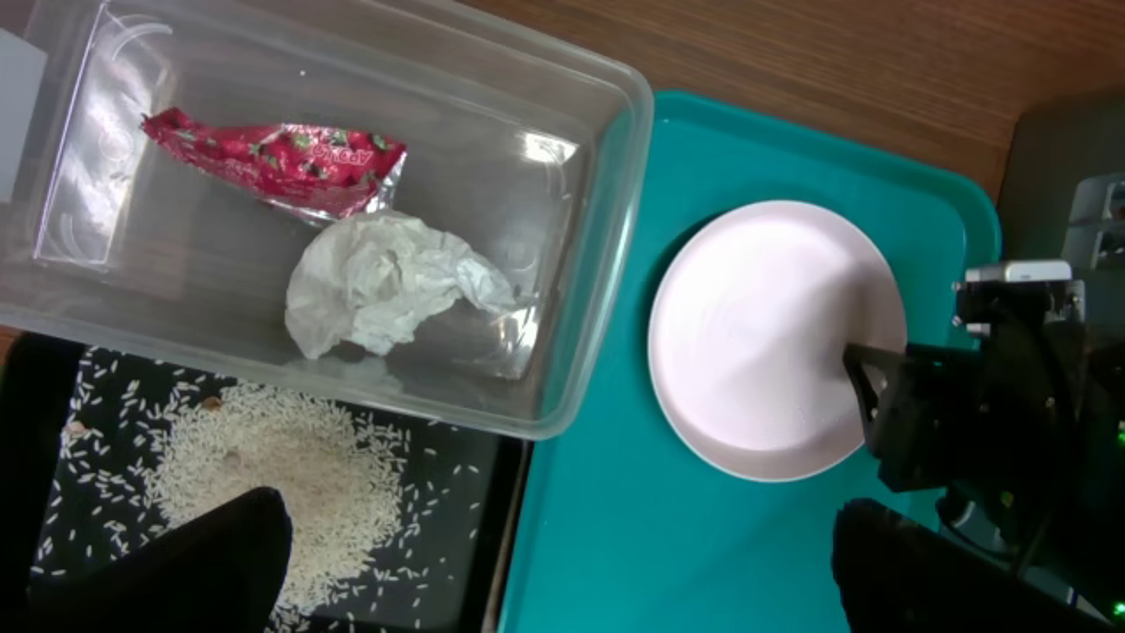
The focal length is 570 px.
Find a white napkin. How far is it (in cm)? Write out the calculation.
Location: (384, 273)
Opposite edges: (285, 314), (470, 249)
Apparent size = sqrt((470 - 285)**2 + (314 - 249)**2) = 196 px
Actual size ~ 10.6 cm
Distance = focal length * actual size / apparent size = 570 * 10.6 / 196 = 30.8 cm
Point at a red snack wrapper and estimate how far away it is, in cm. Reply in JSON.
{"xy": [319, 169], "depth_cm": 32.6}
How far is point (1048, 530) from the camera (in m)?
0.248
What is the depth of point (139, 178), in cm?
33.0
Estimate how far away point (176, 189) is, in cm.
33.4
